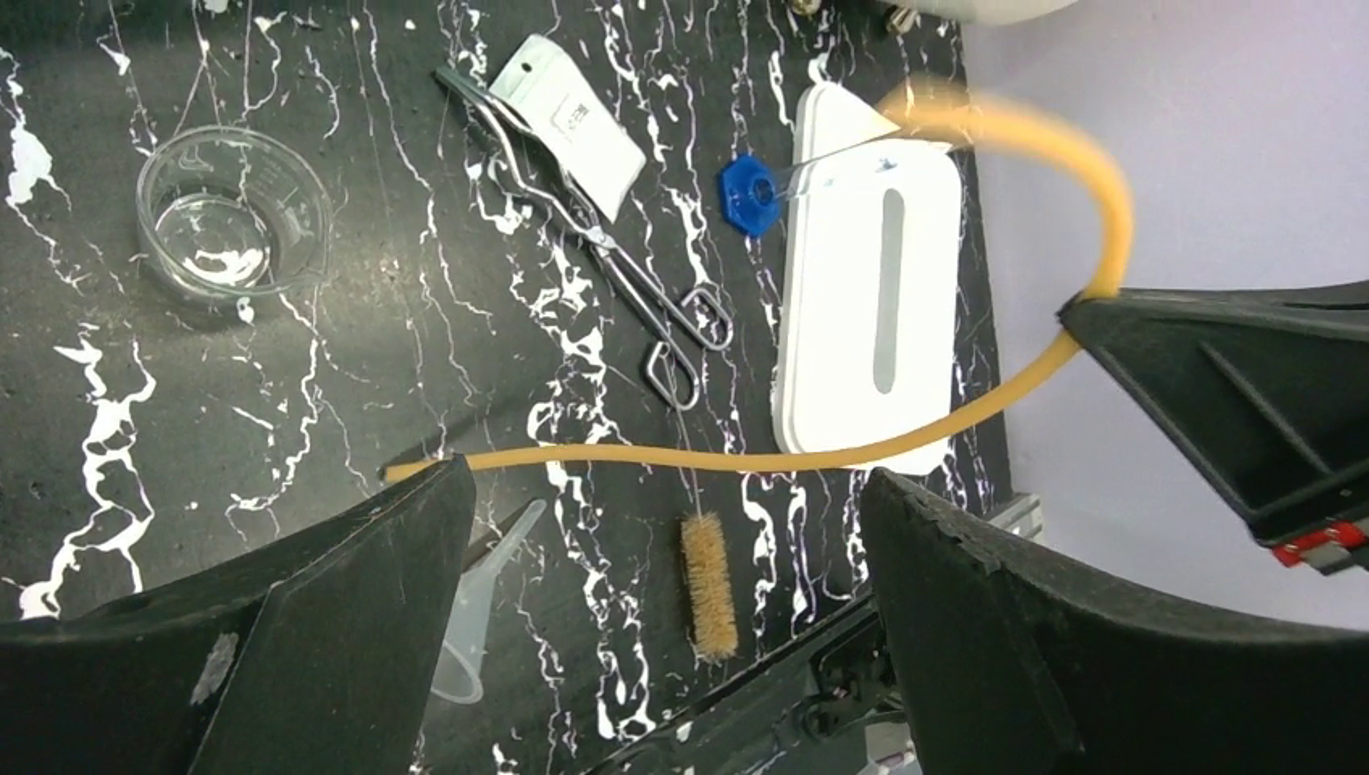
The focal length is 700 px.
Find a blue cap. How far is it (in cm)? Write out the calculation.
Pixel: (743, 178)
Edge pixels: (743, 155), (755, 236)
Size in pixels = sqrt((755 - 743)^2 + (236 - 155)^2) = 82 px
Physical size ≈ 5.6 cm
Distance = focal length * physical size / size in pixels = 700 * 5.6 / 82 = 47.8 cm
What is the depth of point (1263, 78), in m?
0.55
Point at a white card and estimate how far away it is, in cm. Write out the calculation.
Pixel: (540, 84)
Edge pixels: (513, 56), (630, 183)
Size in pixels = sqrt((630 - 513)^2 + (183 - 56)^2) = 173 px
Physical size ≈ 9.4 cm
Distance = focal length * physical size / size in pixels = 700 * 9.4 / 173 = 38.0 cm
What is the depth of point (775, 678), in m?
0.51
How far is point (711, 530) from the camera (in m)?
0.44
